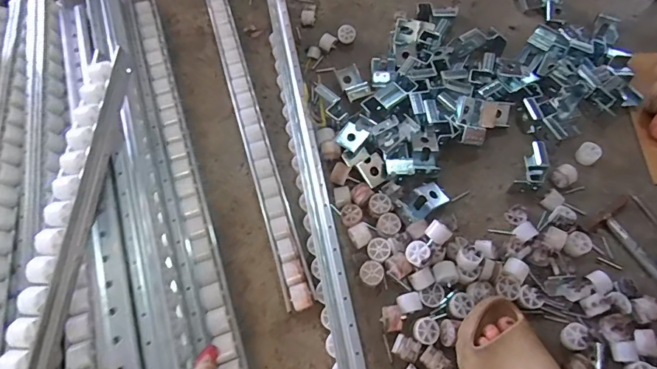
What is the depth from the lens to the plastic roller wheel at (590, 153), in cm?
75.0
